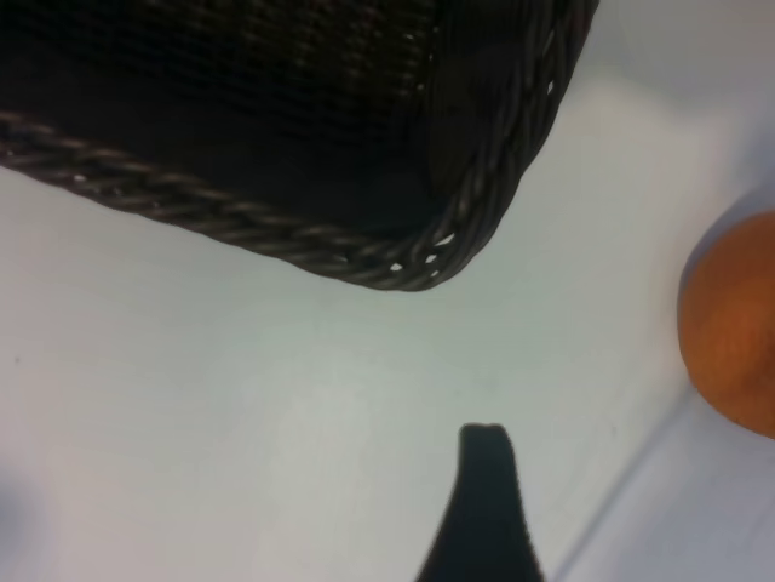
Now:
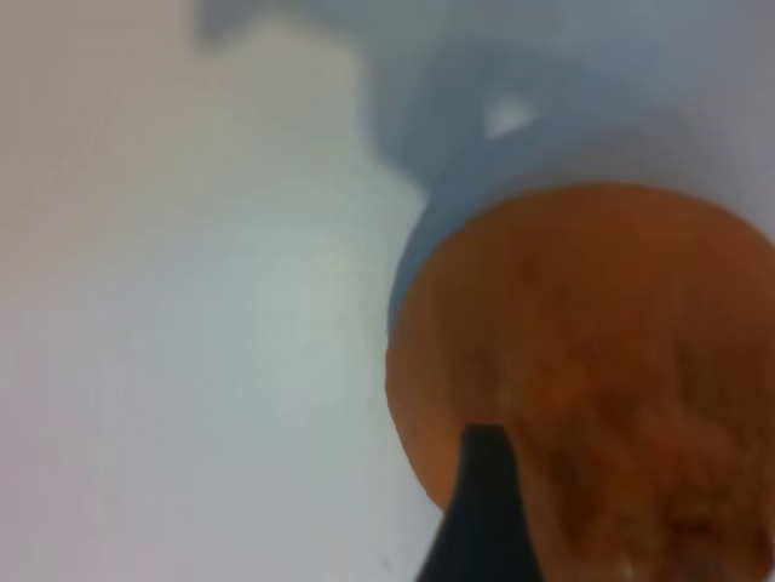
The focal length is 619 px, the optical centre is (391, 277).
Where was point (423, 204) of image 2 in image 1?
[727, 217]
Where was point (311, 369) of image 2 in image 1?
[635, 283]
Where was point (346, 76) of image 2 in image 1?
[716, 143]
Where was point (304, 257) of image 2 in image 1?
[658, 222]
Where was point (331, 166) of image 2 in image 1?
[691, 182]
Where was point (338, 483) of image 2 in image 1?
[619, 357]
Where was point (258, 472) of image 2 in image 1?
[580, 333]
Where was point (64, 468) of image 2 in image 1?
[480, 291]
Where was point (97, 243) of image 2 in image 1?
[561, 179]
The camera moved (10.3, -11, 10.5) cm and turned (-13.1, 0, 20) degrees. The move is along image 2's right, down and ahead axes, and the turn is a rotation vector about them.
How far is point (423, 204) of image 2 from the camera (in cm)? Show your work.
Match in image 1: (727, 217)
Lens distortion: small
Corrected for the turn = (727, 217) rotated by (13.1, 0, -20) degrees = (682, -52)
Disparity in x = 682 − 423 = 259 px
Pixels from centre = 682 − 391 = 291 px
Depth = (focal length × move right − pixels from centre × move ahead) / disparity = (619 × 10.3 − 291 × 10.5) / 259 = (6375.7 − 3055.5) / 259 = 3320.2 / 259 = 12.8 cm
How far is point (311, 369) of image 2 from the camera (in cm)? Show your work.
Match in image 1: (635, 283)
Lens distortion: small
Corrected for the turn = (635, 283) rotated by (13.1, 0, -20) degrees = (606, 54)
Disparity in y = 54 − 369 = -315 px
Pixels from centre = 54 − 277 = -223 px
Depth = (focal length × move down − pixels from centre × move ahead) / disparity = (619 × (-11) − (-223) × 10.5) / (-315) = (-6809 − (-2341.5)) / (-315) = -4467.5 / (-315) = 14.2 cm
